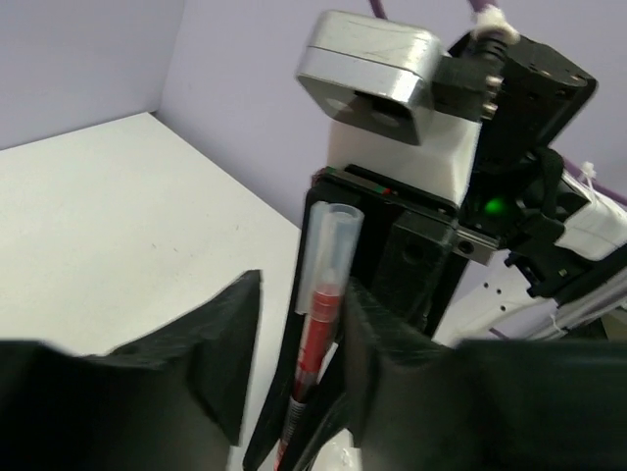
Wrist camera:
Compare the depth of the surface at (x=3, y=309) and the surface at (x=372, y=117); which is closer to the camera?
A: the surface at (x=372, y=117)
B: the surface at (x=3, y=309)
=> A
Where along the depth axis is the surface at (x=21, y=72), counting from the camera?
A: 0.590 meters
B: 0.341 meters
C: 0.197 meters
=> A
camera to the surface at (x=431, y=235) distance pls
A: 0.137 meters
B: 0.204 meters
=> A
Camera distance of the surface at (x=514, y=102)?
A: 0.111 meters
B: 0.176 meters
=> B
